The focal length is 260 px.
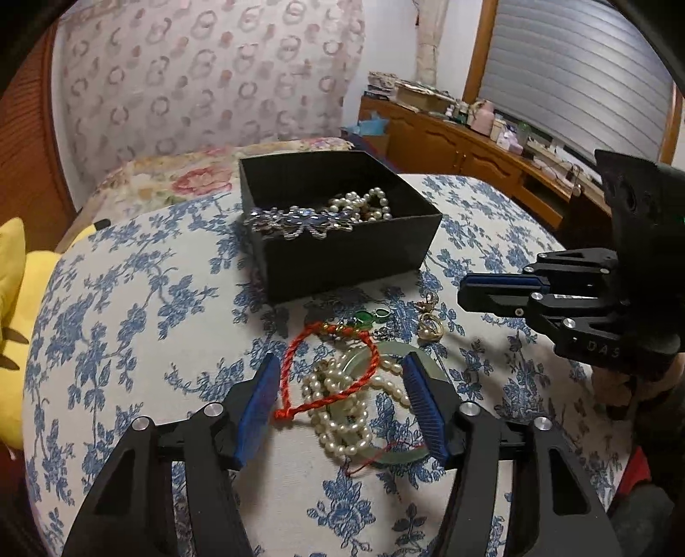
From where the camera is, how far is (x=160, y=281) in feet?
0.567

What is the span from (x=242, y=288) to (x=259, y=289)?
1.3 cm

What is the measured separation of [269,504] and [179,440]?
0.066 m

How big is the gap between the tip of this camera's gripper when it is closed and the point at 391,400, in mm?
41

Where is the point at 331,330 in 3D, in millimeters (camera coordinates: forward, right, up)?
(161, -7, -24)

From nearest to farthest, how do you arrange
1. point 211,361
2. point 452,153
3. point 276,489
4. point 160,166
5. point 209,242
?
point 276,489 < point 211,361 < point 209,242 < point 160,166 < point 452,153

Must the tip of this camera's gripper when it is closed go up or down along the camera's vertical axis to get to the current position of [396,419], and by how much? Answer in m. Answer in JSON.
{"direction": "down", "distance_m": 0.037}

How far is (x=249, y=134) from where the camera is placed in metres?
1.674

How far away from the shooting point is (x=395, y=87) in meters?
1.517

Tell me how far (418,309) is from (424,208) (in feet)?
0.257

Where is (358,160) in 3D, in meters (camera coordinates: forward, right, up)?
(0.247, 0.016, 0.135)

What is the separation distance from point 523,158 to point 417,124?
2.416ft

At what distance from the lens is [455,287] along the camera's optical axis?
0.211 meters

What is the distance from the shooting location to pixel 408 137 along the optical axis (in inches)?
61.98

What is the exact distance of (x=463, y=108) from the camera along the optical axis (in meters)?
1.400

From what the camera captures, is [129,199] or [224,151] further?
[224,151]

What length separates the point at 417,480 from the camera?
109 mm

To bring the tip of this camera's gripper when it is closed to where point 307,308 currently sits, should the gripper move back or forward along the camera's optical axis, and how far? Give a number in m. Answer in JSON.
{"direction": "forward", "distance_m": 0.047}

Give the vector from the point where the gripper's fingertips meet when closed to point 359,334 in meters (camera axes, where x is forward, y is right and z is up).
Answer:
(0.022, 0.010, 0.010)

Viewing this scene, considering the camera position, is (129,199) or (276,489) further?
(129,199)

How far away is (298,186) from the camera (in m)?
0.241

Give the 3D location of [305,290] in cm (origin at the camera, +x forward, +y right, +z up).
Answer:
(17.6, -2.5, 0.1)

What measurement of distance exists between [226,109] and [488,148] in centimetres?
174.8

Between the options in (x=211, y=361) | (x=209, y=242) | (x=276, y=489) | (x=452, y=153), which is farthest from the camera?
(x=452, y=153)

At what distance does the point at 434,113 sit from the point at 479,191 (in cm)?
147.7

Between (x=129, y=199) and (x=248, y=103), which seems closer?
(x=129, y=199)

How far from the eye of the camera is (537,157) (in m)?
1.158
